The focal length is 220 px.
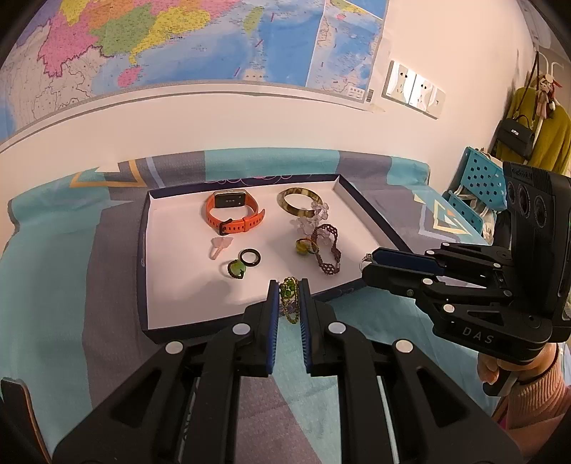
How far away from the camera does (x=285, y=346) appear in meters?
0.171

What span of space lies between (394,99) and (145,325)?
0.557m

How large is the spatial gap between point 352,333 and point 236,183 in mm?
255

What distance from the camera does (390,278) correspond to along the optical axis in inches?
5.34

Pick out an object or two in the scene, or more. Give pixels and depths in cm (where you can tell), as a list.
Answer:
- brown bangle (299, 201)
- orange watch (232, 214)
- black ring (249, 257)
- purple beaded bracelet (326, 250)
- map (178, 39)
- navy tray (142, 250): 18.3 cm

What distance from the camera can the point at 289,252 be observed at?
249 millimetres

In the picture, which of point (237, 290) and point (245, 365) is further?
point (237, 290)

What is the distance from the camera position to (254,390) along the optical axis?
13.7cm

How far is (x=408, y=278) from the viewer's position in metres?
0.130

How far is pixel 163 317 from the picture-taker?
0.162m

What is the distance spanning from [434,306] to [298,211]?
218 millimetres

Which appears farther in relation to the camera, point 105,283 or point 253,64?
point 253,64

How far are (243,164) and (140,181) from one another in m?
0.172

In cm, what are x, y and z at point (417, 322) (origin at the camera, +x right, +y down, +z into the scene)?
(15.0, 10.6, 20.4)

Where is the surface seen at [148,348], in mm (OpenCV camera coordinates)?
(-116, 99, 138)

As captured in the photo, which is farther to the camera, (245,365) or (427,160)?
(427,160)

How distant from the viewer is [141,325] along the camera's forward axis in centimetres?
12.6

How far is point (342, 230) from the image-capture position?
0.297m
